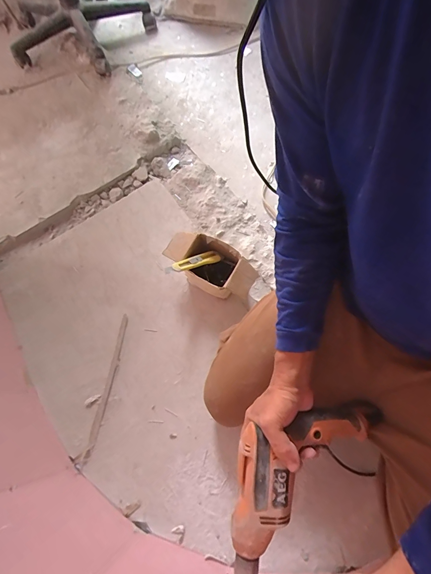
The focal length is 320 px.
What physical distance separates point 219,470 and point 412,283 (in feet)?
1.872

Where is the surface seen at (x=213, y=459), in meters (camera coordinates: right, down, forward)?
(-0.006, 0.374, 0.695)

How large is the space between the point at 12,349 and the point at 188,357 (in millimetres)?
439

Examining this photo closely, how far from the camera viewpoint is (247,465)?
447 millimetres

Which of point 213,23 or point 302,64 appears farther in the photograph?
point 213,23

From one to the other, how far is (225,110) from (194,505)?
3.817 feet

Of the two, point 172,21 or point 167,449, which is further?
point 172,21

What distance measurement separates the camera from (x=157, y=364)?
783mm

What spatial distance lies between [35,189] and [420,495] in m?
1.224

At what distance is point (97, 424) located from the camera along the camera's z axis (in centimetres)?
73.6

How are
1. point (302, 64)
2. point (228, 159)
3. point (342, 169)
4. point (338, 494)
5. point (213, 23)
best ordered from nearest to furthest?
1. point (302, 64)
2. point (342, 169)
3. point (338, 494)
4. point (228, 159)
5. point (213, 23)

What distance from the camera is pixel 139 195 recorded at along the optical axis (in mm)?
999

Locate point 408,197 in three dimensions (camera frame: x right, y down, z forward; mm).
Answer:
(152, -70, 248)

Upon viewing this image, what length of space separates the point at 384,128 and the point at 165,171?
896mm

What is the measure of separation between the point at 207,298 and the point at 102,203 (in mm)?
482

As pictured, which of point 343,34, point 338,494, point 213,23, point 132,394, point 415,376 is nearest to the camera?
point 343,34

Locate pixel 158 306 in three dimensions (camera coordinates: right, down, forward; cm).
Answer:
(-15.0, 5.1, 83.6)

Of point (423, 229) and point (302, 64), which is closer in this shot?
point (302, 64)

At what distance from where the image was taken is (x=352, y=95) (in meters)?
0.228

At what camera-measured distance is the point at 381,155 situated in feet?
0.774

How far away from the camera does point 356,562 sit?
60.9 centimetres

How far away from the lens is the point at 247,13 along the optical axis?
1.218 meters

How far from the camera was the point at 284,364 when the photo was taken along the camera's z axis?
463mm
